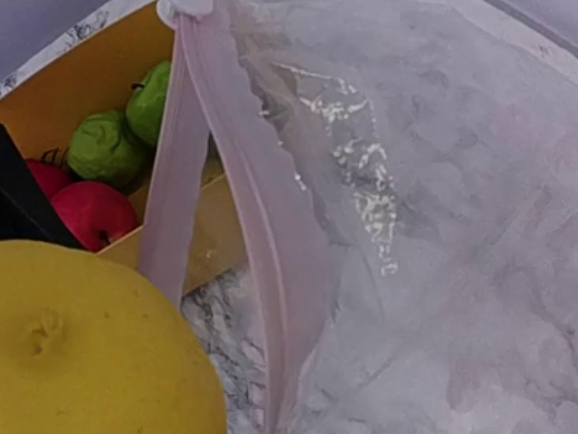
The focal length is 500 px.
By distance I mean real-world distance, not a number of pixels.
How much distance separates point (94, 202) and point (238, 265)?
120 mm

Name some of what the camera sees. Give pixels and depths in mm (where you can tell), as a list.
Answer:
- zipper (231, 145)
- zip-top bag (464, 233): 350 mm

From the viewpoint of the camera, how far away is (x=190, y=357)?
7.9 centimetres

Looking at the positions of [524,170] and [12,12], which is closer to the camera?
[524,170]

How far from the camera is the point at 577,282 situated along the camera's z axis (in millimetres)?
310

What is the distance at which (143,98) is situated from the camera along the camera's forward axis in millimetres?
388

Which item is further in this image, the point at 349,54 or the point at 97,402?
the point at 349,54

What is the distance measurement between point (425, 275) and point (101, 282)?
295mm

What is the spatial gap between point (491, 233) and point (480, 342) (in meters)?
0.081

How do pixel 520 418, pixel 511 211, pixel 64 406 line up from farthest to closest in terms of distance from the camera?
pixel 511 211, pixel 520 418, pixel 64 406

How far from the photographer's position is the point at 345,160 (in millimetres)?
389

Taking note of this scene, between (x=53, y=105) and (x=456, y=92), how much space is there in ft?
1.164

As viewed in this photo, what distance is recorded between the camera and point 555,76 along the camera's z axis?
1.291 feet

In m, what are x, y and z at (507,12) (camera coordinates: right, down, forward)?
(0.223, -0.203, 0.448)

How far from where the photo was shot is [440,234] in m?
0.354

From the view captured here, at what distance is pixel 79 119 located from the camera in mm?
430

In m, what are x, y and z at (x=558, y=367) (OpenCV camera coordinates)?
(0.177, 0.097, 0.288)

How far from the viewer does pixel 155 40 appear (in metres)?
0.411
